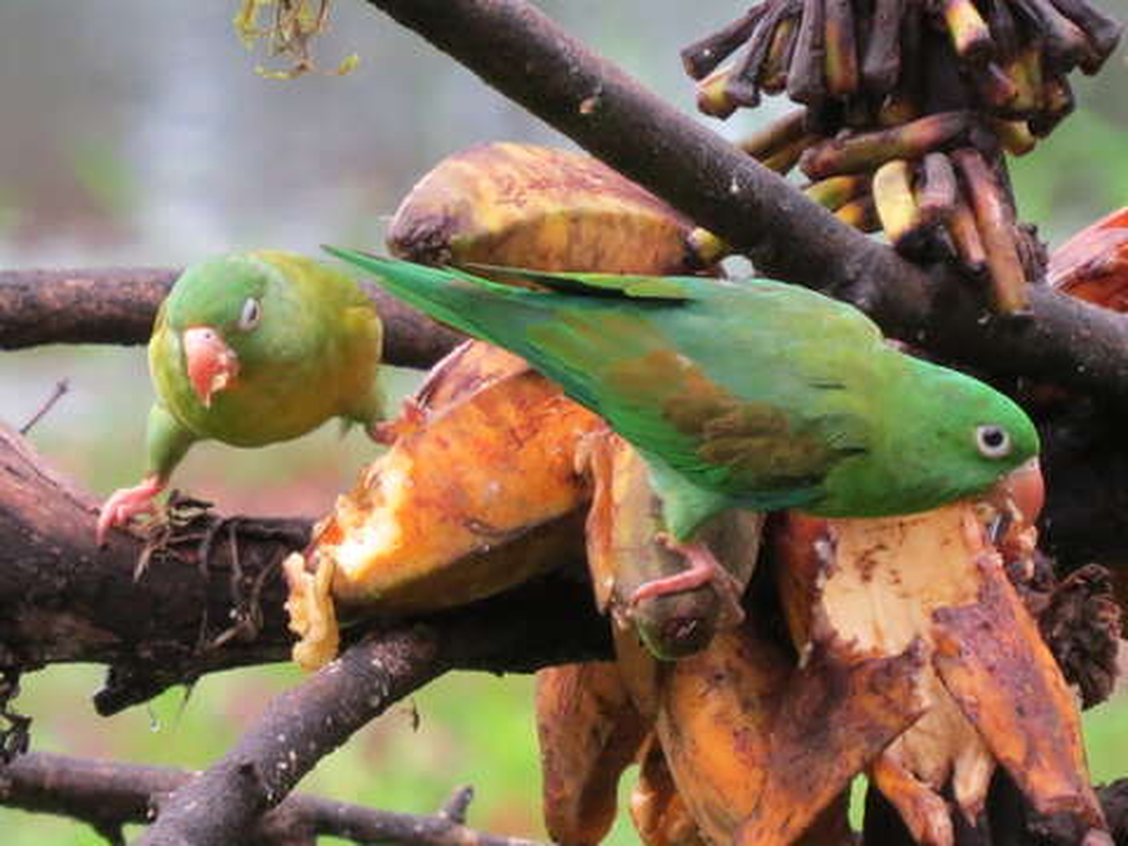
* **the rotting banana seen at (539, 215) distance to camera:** 70.1cm
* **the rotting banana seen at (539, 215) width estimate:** 2.9cm
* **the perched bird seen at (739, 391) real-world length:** 17.6cm
